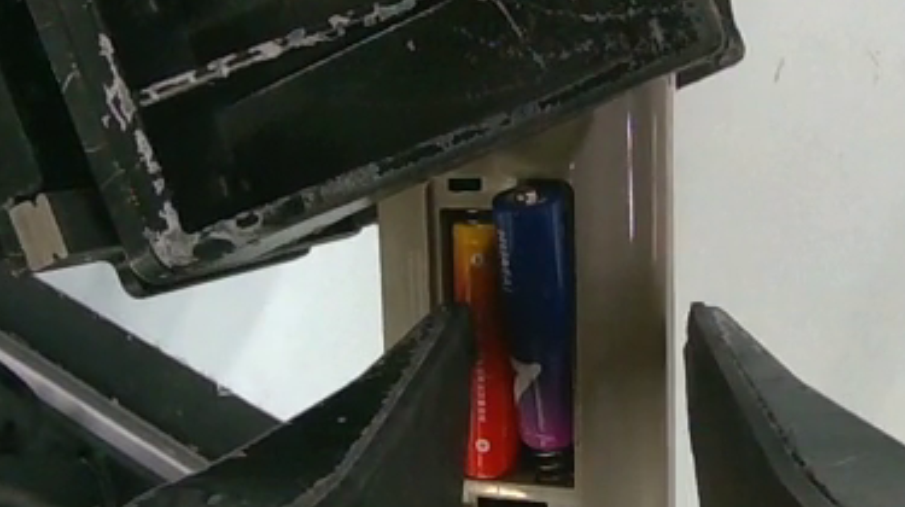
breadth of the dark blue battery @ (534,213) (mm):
11
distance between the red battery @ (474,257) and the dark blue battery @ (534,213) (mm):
15
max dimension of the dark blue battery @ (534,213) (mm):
45
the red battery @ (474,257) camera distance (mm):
155
